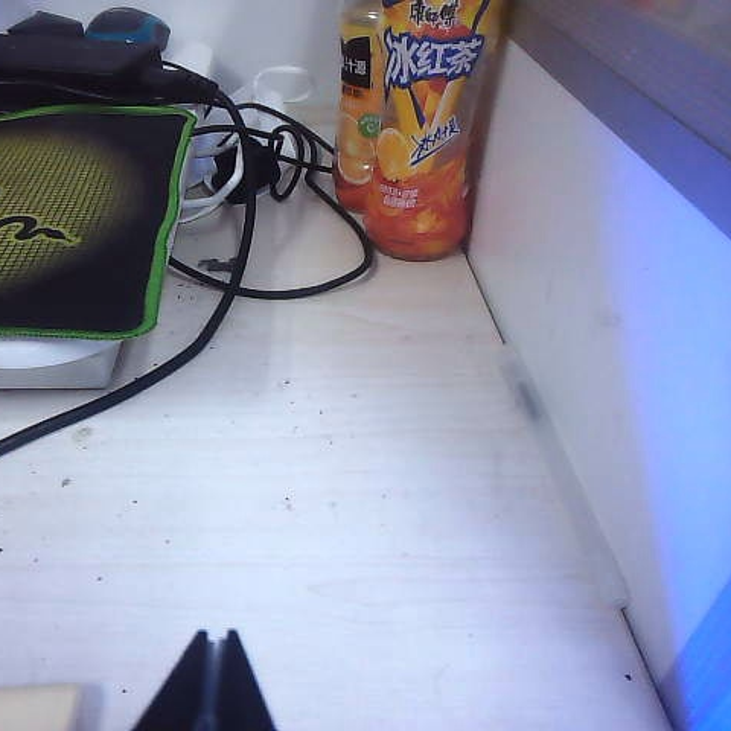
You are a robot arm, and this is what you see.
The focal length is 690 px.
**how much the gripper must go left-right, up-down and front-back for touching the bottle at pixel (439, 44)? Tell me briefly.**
3 inches right, 1 inch up and 13 inches forward.

